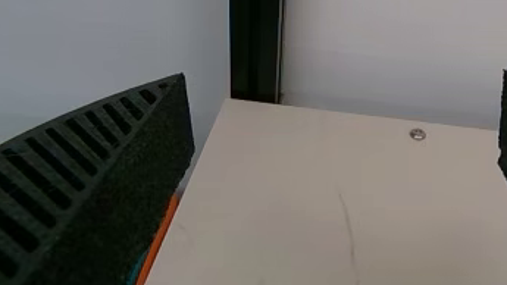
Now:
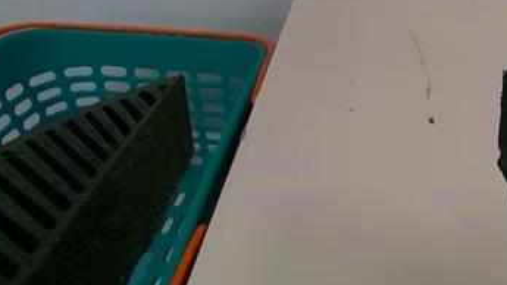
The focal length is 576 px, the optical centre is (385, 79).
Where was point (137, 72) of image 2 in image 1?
hidden
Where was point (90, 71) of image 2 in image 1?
out of view
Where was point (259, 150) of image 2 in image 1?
out of view
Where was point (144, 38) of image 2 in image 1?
hidden
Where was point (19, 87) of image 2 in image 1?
out of view
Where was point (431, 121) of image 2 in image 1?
out of view
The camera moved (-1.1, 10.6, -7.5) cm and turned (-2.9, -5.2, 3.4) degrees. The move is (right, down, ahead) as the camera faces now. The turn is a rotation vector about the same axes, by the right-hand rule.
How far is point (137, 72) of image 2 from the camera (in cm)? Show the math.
Same point in image 1: hidden, so can't triangulate
Estimated depth ~ 58.9 cm
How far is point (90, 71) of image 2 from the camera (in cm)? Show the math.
Same point in image 1: out of view, so can't triangulate
Estimated depth ~ 58.7 cm
